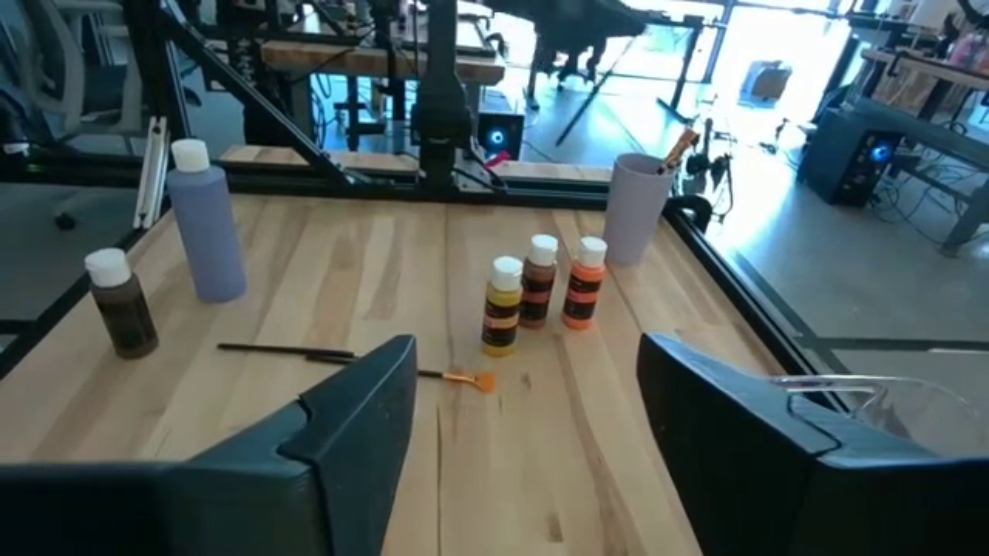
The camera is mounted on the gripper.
Please estimate how far the orange bottle at (589, 269) lies ahead of the gripper tips along its pointing axis. 380 millimetres
Is the orange bottle at (589, 269) right of the gripper or left of it? right
